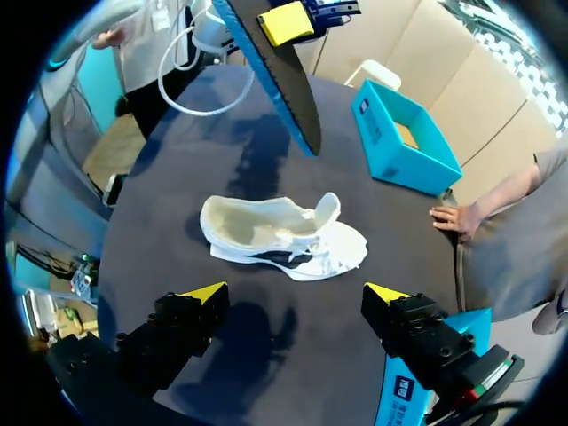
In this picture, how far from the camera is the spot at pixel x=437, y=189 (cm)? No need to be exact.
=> 48 centimeters
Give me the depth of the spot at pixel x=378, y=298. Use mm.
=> 85 millimeters
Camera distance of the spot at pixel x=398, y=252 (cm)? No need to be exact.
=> 40 centimeters
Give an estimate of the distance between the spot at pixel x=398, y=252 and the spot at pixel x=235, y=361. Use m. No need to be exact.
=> 0.42 meters
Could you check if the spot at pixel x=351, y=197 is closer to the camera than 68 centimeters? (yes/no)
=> yes
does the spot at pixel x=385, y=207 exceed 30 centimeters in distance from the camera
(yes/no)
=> yes
